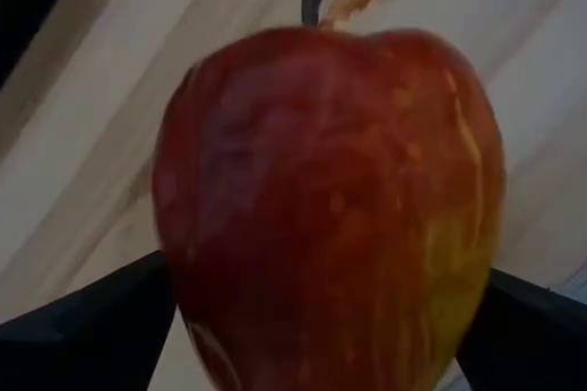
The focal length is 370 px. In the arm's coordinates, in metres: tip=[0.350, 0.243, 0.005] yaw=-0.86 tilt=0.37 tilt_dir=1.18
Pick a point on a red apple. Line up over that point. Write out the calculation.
Red apple: pixel (330, 210)
Going straight down, the gripper lands at: (310, 266)
Gap right in the image ≈ 0.007 m
Gap up in the image ≈ 0.019 m
Image right, in the arm's axes = (cos(yaw), sin(yaw)) = (cos(-0.86), sin(-0.86)) = (0.652, -0.758)
Image up, in the arm's axes = (-sin(yaw), cos(yaw)) = (0.758, 0.652)
Move = gap right × image right + gap up × image up = 0.007 × (0.652, -0.758) + 0.019 × (0.758, 0.652) = (0.019, 0.007) m
Goal = tip + move = (0.350, 0.243) + (0.019, 0.007) = (0.369, 0.250) m
Length of the move = √(0.019² + 0.007²) = 0.02025 m
Already lined up (within 0.02 m)? 0.02025 ≥ 0.02, so no
